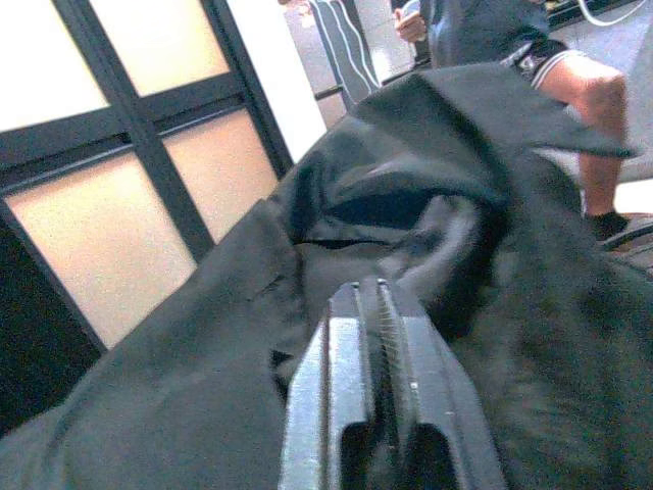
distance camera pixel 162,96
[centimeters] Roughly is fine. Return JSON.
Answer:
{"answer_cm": 82}
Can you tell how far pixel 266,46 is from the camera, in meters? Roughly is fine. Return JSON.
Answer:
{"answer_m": 0.99}
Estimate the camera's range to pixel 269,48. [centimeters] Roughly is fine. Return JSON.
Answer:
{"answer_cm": 100}
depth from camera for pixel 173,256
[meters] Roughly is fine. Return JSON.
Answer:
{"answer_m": 0.84}
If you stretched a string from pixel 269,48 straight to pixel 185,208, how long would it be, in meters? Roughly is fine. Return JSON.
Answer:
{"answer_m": 0.45}
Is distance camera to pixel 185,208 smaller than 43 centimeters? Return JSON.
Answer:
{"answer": false}
